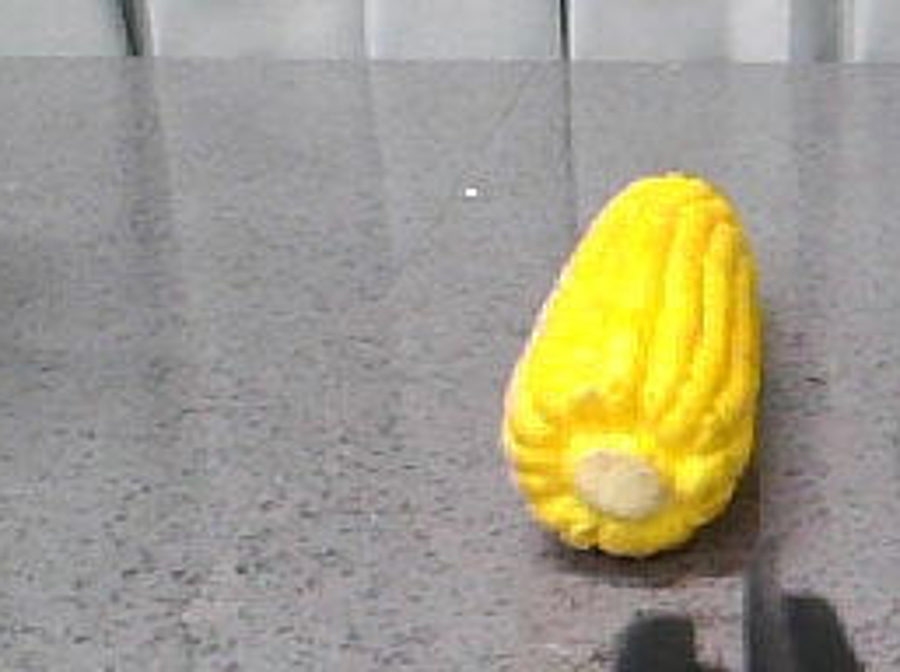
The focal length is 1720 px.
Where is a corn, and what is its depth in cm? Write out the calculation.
Location: (632, 393)
Edges: (516, 365), (758, 365)
Span in the image = 758 - 516 = 242 px
True span ~ 5.2 cm
Distance = focal length * true span / span in the image = 1720 * 5.2 / 242 = 37.0 cm
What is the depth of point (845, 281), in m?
0.513
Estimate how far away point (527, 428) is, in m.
0.340
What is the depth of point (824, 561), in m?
0.355
